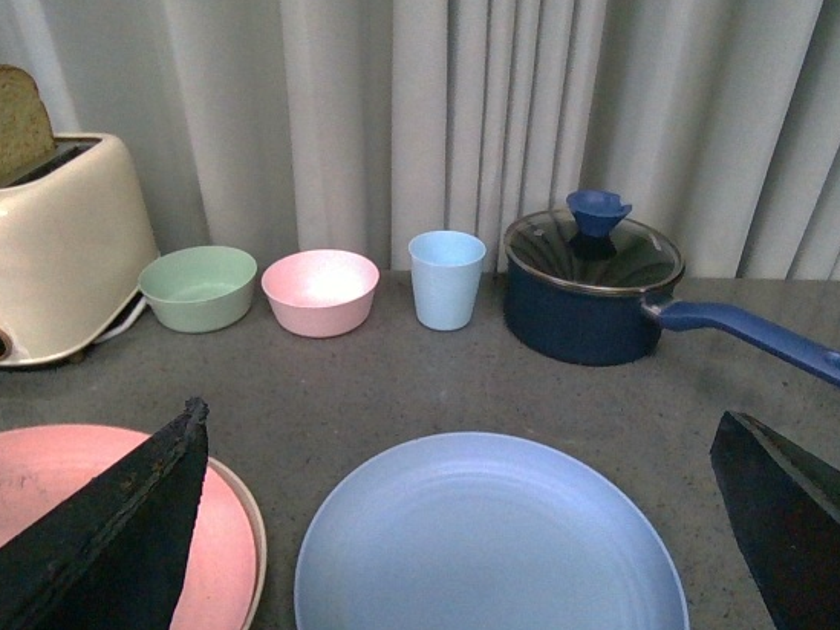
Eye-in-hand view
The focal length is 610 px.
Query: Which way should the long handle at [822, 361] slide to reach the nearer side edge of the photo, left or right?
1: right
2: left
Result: 1
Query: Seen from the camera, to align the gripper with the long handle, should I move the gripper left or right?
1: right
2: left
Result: 1
